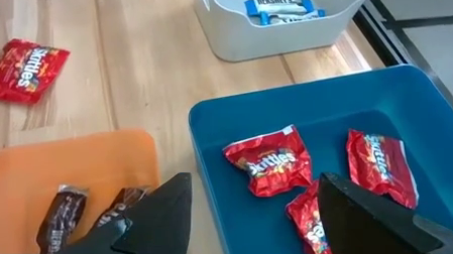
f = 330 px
In this shot, the vertical image direction of the red candy packet at (24, 72) with respect to the red crinkled candy wrapper at (270, 155) is up.
The blue bin at (387, 101), compared to the red candy packet at (24, 72), appears on the right side in the image.
To place the red crinkled candy wrapper at (270, 155) at the blue bin at (387, 101), the robot would have to move it horizontally to the right in the image.
For the blue bin at (387, 101) versus the red crinkled candy wrapper at (270, 155) in the camera frame, the vertical direction is up.
